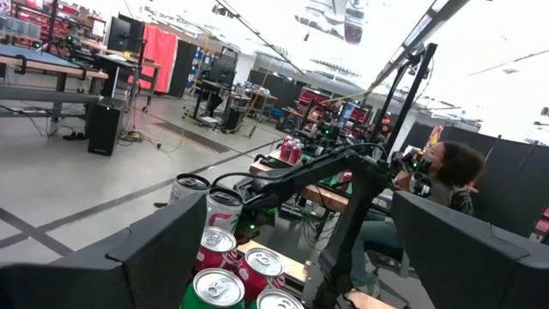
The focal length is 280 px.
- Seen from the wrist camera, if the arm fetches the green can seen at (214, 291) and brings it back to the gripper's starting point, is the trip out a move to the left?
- Yes
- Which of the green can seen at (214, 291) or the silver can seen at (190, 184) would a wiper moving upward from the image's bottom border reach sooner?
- The green can
